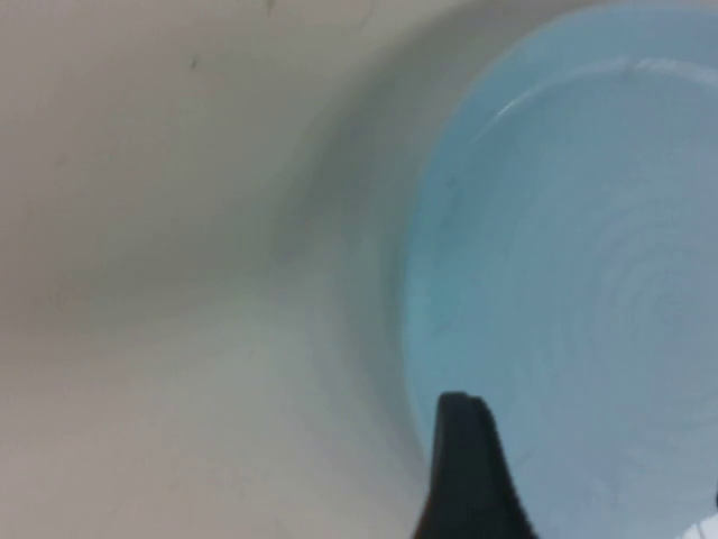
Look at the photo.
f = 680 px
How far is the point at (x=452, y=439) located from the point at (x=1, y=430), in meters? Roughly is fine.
Approx. 0.14 meters
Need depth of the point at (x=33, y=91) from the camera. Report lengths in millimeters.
Approx. 192 millimeters
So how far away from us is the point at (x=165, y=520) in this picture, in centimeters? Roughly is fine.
Approx. 19 centimeters
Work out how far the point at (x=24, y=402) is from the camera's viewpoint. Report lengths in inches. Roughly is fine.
Approx. 7 inches
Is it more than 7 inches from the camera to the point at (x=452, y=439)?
No
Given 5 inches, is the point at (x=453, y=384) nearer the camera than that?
No
